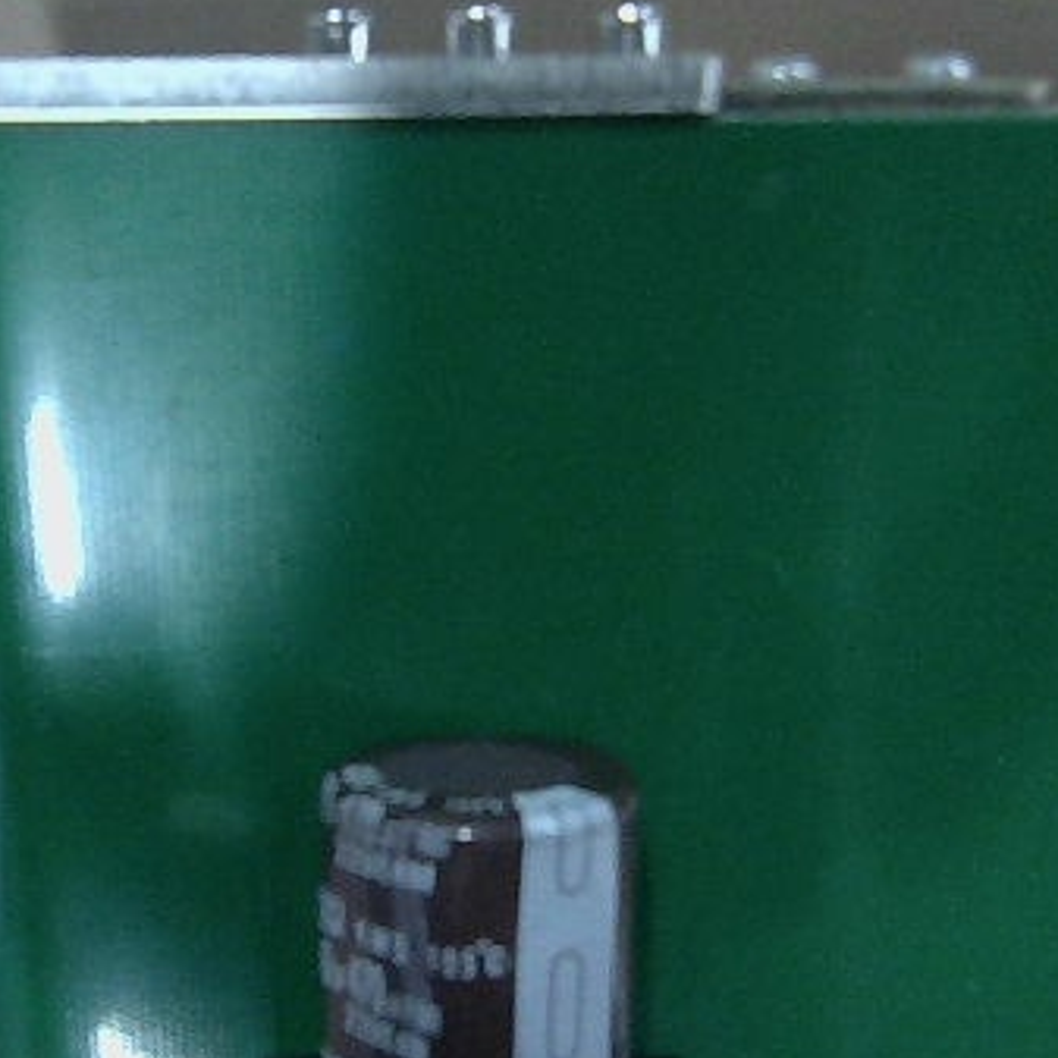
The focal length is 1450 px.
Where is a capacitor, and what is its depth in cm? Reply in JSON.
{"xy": [472, 1047], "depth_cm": 13.2}
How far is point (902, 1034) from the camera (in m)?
0.167
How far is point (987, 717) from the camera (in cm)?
15.8
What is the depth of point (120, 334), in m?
0.142
